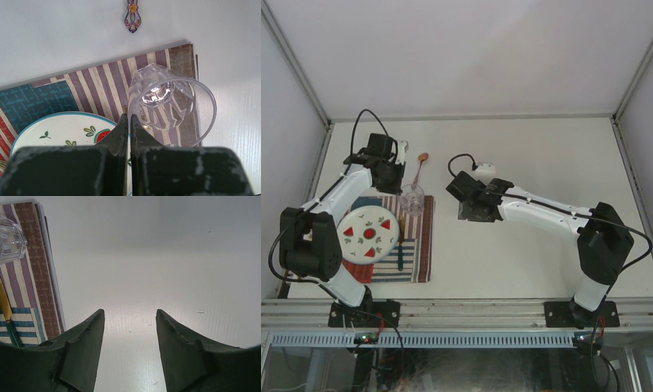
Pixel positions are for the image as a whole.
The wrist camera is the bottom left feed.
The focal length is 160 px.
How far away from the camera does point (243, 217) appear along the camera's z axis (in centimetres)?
19.9

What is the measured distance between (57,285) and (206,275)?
0.749ft

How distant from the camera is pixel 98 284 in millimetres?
247

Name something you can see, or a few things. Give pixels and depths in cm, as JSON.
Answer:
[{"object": "yellow-handled utensil", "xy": [4, 306], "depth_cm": 27.2}]

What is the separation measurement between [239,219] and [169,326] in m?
0.19

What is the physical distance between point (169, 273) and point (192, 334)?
0.499 ft

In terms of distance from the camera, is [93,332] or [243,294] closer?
[93,332]

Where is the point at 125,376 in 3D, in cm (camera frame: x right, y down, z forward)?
(-1.1, 15.3, 29.1)

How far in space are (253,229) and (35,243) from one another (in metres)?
0.30

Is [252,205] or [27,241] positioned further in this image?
[27,241]

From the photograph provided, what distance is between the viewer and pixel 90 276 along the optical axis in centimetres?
24.5

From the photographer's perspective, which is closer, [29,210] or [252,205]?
[252,205]

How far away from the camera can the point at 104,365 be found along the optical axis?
289 mm

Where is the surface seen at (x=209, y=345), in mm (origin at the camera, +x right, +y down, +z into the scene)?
(35, 23, 71)

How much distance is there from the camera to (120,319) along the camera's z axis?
0.850ft

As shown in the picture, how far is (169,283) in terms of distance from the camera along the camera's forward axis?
0.768 ft

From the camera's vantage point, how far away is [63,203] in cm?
21.9

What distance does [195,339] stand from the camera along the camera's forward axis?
81 mm
